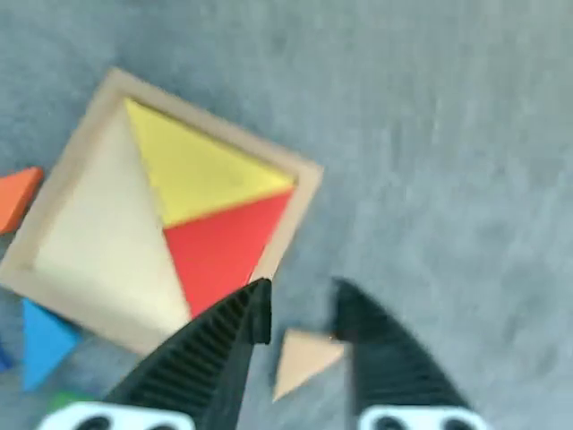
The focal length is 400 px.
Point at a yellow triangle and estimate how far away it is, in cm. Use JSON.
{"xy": [201, 176], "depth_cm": 20.3}
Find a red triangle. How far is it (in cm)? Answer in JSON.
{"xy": [218, 248], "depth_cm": 19.8}
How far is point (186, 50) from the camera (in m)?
0.219
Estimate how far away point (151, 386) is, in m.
0.081
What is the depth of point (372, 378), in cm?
8.8
